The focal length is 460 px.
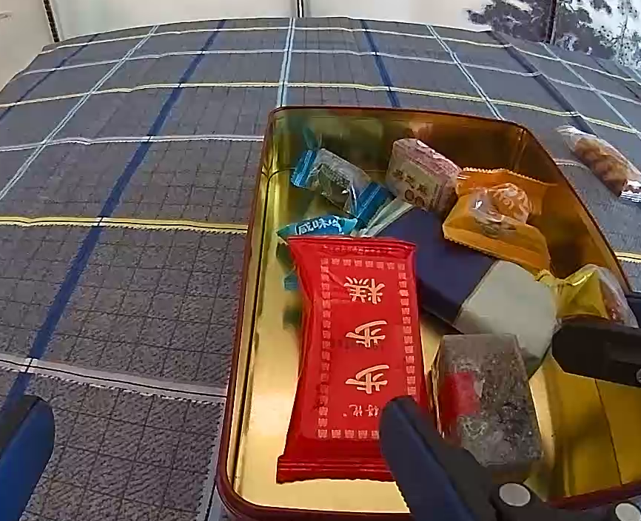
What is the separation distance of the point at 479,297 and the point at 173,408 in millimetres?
149

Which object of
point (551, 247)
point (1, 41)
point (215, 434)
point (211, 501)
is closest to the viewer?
point (211, 501)

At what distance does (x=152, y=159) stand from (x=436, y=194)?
204 mm

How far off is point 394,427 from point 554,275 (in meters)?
0.189

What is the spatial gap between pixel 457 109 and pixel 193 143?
24.4 cm

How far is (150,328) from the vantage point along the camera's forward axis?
0.208 m

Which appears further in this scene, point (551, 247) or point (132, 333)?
point (551, 247)

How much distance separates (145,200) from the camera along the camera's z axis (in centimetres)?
28.1

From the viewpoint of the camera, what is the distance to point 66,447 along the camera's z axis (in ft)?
0.520

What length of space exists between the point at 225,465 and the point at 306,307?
0.087 m

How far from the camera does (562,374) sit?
20.3 centimetres

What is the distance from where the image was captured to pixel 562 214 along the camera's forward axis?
24.0 centimetres

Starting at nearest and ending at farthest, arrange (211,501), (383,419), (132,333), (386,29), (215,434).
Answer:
(383,419)
(211,501)
(215,434)
(132,333)
(386,29)

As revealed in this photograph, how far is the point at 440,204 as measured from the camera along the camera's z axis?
262 millimetres

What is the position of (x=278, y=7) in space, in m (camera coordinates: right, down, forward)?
(-0.054, -0.463, 0.741)

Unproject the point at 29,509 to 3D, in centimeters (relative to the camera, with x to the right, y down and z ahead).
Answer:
(-11.1, 10.2, 13.5)

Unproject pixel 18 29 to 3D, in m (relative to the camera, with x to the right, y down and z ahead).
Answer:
(-0.610, -0.512, 0.722)

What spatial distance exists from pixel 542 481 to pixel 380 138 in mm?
221

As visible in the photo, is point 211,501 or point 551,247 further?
point 551,247

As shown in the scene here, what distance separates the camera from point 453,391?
0.539ft

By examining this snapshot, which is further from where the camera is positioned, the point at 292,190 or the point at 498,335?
the point at 292,190

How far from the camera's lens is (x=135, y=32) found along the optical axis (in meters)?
0.598

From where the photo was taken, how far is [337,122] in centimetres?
28.2
